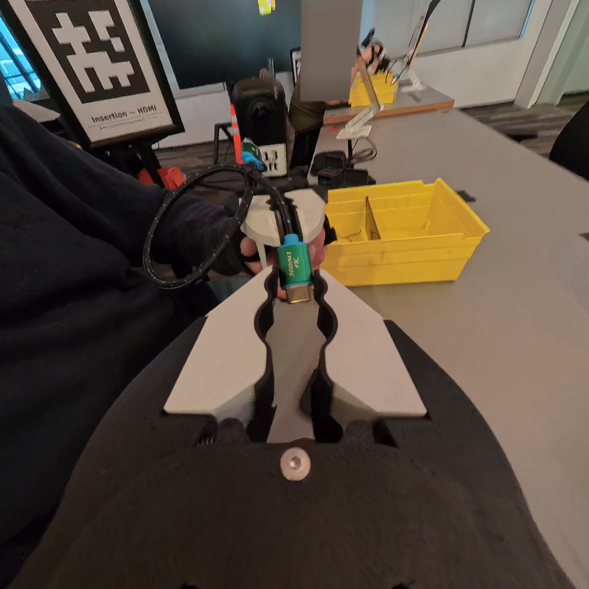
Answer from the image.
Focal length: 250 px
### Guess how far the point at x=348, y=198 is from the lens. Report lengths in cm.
54.0 centimetres

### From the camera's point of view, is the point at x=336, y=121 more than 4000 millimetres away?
No

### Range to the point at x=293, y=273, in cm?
14.3 centimetres

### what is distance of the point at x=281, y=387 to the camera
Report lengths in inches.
13.3 inches

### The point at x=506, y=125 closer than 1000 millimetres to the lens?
No

